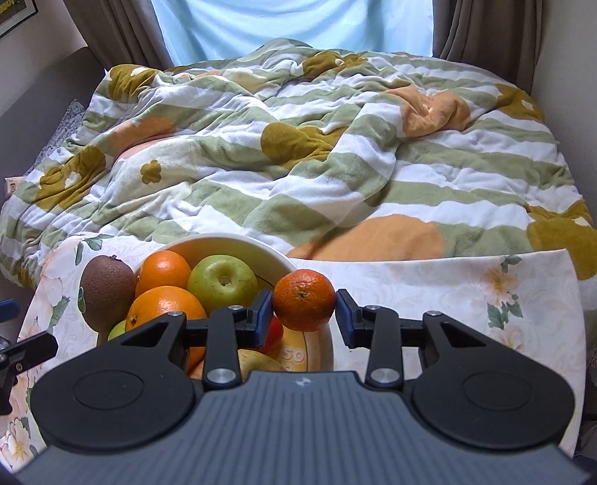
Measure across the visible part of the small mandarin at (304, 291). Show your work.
Real size ≈ 3.1 cm
Edge pixels: (304, 269), (304, 332)
Size in pixels = 332 - 269 = 63 px
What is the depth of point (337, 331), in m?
0.19
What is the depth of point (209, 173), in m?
0.59
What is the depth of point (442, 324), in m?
0.08
